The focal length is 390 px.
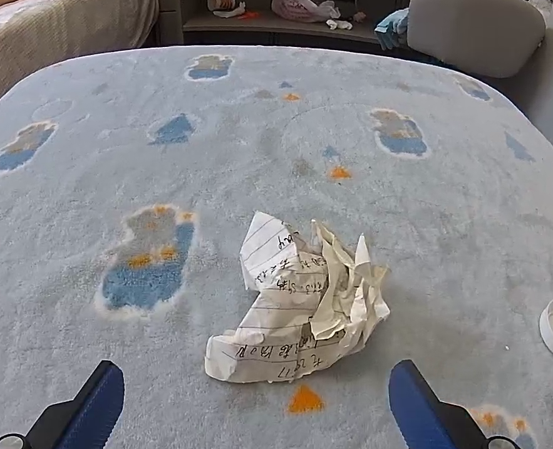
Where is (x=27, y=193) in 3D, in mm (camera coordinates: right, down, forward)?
(-188, -30, 249)

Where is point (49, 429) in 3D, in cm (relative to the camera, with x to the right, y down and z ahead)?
(-5.3, 4.6, 6.9)

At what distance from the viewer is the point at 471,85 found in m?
0.47

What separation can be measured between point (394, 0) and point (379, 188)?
1.35 meters

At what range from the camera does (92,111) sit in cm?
34.3

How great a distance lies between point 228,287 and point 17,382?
123 mm

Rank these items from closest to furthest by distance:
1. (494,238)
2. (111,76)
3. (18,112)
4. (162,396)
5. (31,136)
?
(162,396) < (494,238) < (31,136) < (18,112) < (111,76)

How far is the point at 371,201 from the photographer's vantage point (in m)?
0.26

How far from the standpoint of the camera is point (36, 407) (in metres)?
0.14

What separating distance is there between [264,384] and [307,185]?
5.79 inches

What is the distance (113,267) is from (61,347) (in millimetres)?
55

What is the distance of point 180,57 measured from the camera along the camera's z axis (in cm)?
44.9

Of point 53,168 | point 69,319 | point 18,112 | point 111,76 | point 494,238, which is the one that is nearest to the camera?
point 69,319

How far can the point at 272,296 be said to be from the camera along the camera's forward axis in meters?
0.16

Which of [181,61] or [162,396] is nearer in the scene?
[162,396]

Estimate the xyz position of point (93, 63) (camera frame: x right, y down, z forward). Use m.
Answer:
(-0.241, -0.226, 0.449)

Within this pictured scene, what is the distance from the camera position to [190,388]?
0.515 ft

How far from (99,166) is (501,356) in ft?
0.98

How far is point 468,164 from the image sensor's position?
312 millimetres

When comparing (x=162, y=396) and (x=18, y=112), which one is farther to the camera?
(x=18, y=112)

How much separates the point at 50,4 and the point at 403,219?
2.933 feet

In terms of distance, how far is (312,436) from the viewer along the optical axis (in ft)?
0.47

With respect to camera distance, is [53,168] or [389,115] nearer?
[53,168]
